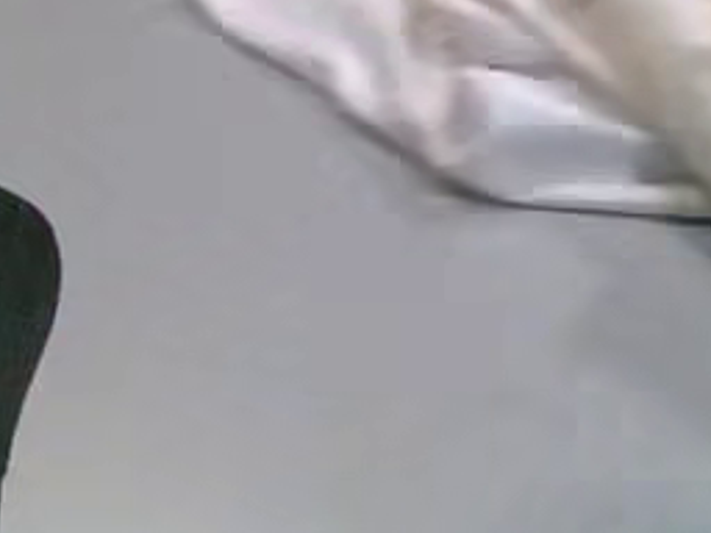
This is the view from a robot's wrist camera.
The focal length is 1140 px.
<question>From the camera, how far is the spot at pixel (x=209, y=4)? Use a full sentence.</question>
<answer>The distance between the lens and the spot at pixel (x=209, y=4) is 19.7 inches.</answer>
<question>Is it the case that the spot at pixel (x=470, y=231) lies farther from the camera than the spot at pixel (x=131, y=76)? (Y/N)</question>
<answer>N.</answer>
<question>Camera distance of the spot at pixel (x=451, y=381)? Use a full sentence.</question>
<answer>From the lens, the spot at pixel (x=451, y=381) is about 11.9 inches away.</answer>
<question>Is the spot at pixel (x=690, y=256) out past 7.6 inches from the camera? (Y/N)</question>
<answer>Y.</answer>
<question>Camera distance of the spot at pixel (x=673, y=242)? Use a full sentence.</question>
<answer>Along the camera's viewing axis, the spot at pixel (x=673, y=242) is 13.2 inches out.</answer>
